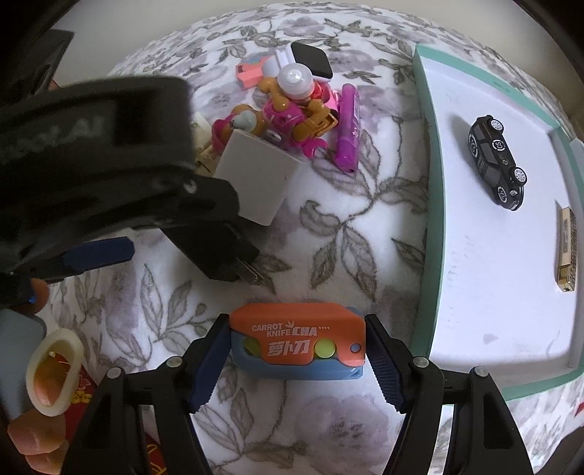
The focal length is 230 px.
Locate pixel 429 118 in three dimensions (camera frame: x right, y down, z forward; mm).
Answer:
(93, -97, 114)

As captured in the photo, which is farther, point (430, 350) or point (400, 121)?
point (400, 121)

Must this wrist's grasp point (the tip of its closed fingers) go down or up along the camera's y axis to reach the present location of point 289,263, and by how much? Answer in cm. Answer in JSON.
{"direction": "up", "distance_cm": 3.3}

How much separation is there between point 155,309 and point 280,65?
19.6 centimetres

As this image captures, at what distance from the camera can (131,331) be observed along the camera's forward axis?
142 mm

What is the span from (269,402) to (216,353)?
0.059 m

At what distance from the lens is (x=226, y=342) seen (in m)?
0.102

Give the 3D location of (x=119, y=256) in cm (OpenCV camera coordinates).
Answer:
(-12.8, -0.1, 12.6)

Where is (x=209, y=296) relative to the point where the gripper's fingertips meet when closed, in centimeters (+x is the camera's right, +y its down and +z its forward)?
(-5.8, -1.1, 0.8)

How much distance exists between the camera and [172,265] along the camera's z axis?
0.479 feet

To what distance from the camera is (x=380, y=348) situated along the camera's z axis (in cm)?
8.7

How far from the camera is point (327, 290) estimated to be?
0.416 feet

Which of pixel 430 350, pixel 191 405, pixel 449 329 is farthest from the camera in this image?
pixel 449 329

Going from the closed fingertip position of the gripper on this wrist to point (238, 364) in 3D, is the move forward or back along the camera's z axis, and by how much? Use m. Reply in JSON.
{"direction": "back", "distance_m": 0.022}

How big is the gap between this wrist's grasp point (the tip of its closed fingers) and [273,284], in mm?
25

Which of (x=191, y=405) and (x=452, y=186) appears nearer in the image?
(x=191, y=405)

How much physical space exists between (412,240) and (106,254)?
0.204 m

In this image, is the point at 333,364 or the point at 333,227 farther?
the point at 333,227

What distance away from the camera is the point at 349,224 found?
13.2cm

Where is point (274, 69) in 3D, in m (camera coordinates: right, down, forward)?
(-0.015, -0.128, 0.113)

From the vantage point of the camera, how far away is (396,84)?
5.80 inches

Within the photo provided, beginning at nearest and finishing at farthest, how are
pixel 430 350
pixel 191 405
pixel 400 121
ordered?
pixel 191 405, pixel 430 350, pixel 400 121

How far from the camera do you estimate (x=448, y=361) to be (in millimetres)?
104

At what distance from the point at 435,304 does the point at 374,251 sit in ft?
0.161

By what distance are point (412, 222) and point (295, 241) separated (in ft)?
0.246

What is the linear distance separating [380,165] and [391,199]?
26mm

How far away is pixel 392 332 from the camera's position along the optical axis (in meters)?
0.116
